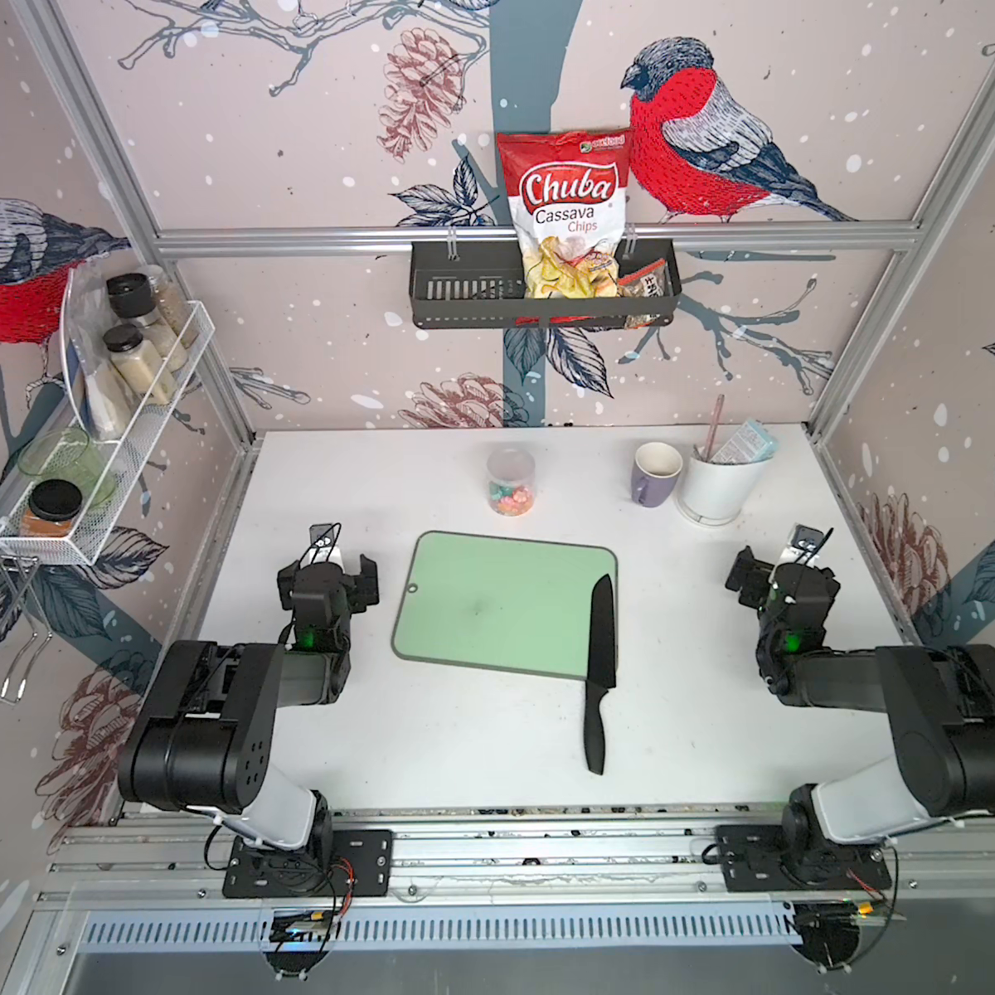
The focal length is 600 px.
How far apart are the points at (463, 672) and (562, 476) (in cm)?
41.7
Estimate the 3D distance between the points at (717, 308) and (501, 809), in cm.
89.9
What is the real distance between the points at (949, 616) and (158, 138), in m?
1.364
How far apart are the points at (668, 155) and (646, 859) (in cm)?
96.9
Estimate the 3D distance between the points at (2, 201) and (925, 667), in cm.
105.8
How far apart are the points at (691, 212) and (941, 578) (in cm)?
69.3
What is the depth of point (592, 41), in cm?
77.9
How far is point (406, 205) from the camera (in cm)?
93.8
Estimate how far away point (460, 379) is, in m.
1.199
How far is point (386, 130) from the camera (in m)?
0.855
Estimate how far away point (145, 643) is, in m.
0.953
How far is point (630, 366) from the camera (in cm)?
118.5
